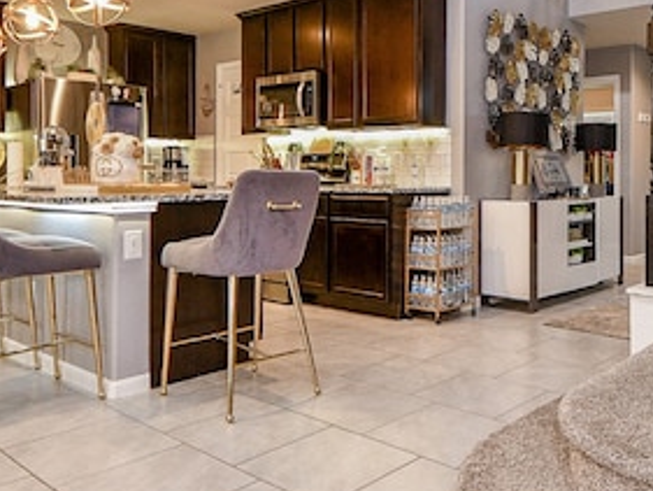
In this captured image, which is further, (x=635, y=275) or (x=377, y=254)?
(x=635, y=275)

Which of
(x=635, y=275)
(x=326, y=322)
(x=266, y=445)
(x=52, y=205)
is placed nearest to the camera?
(x=266, y=445)

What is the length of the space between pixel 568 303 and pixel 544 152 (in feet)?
4.42

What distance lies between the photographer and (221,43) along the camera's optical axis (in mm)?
7266

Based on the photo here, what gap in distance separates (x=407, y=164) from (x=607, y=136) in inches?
77.1

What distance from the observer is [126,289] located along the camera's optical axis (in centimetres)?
339

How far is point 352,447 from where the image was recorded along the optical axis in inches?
104

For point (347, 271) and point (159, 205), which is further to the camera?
point (347, 271)

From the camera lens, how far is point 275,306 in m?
5.58

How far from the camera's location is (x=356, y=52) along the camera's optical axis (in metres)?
5.33

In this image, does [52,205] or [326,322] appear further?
[326,322]

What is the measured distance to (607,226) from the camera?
5614 millimetres

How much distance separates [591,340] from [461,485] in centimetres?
227

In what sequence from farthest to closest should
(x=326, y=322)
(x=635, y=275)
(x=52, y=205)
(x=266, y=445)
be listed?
(x=635, y=275)
(x=326, y=322)
(x=52, y=205)
(x=266, y=445)

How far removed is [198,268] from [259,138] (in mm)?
4022

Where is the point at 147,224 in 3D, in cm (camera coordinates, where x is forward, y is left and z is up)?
(343, 82, 12)

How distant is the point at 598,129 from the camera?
19.4ft

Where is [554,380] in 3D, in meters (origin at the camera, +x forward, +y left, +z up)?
(3.25, -1.12, -0.65)

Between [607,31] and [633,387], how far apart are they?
5587 millimetres

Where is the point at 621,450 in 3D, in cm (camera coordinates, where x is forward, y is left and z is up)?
(163, -73, -50)

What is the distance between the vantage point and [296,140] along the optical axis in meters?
6.47

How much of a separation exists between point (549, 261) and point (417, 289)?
1108mm

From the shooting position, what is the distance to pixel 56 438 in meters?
2.94
